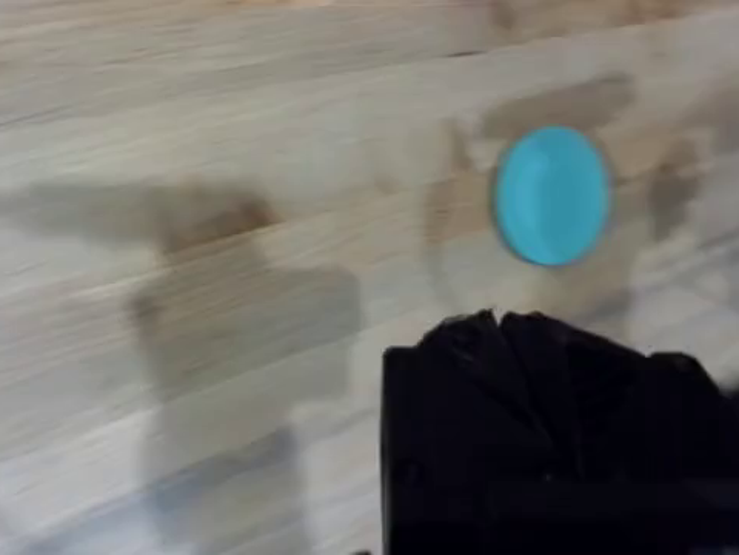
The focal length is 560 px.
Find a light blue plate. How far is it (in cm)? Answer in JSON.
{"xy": [553, 178], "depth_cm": 47.1}
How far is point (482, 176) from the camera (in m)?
0.45
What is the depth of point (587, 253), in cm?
49.8
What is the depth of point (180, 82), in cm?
35.9
